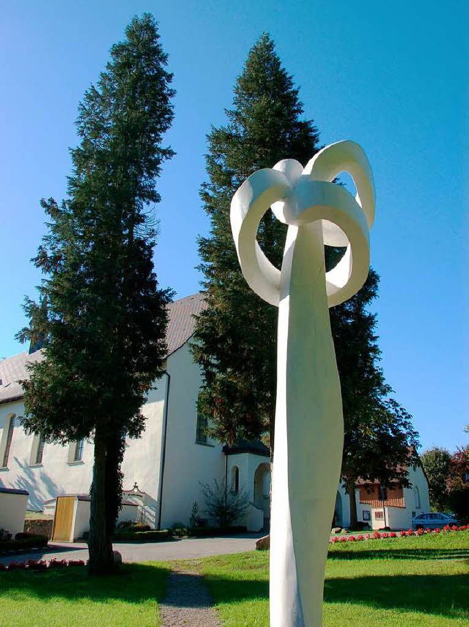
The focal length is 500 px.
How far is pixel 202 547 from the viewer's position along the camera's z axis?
17.4m

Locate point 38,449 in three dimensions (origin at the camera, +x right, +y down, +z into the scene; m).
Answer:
(-11.91, 8.27, 30.52)

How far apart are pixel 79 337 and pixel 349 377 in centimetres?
702

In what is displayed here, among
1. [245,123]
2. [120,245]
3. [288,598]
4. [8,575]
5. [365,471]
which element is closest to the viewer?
[288,598]

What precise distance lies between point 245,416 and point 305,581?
9776mm

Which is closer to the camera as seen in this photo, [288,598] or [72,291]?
[288,598]

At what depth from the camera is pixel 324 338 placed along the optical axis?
5977 millimetres

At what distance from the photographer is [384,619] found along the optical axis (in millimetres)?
6852

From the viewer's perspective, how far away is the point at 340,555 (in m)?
13.6

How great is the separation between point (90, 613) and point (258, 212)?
6.50 meters

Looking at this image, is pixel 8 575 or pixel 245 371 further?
pixel 245 371

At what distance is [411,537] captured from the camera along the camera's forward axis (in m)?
16.8

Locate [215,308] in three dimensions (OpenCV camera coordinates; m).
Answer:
(-0.60, -0.16, 15.57)

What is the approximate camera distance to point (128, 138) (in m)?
14.7

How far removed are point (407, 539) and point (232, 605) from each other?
10.2 meters

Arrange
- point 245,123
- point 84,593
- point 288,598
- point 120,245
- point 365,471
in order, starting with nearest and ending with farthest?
1. point 288,598
2. point 84,593
3. point 120,245
4. point 245,123
5. point 365,471

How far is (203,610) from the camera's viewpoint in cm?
805

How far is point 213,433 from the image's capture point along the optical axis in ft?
50.6

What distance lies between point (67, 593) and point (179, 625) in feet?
11.0

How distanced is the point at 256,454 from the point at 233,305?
1504 cm

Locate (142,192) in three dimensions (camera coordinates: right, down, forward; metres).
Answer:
(-2.70, -3.55, 14.76)

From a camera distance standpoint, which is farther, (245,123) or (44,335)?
(245,123)

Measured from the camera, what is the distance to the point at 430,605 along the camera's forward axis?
7551mm
